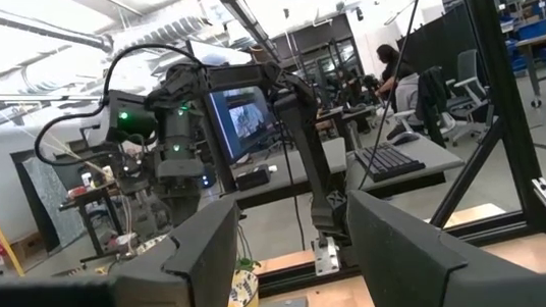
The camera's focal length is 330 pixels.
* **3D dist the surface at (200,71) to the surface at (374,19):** 5429 millimetres
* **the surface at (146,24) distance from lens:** 4467 millimetres
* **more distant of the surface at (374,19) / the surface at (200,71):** The surface at (374,19)
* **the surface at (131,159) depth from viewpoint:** 456 millimetres
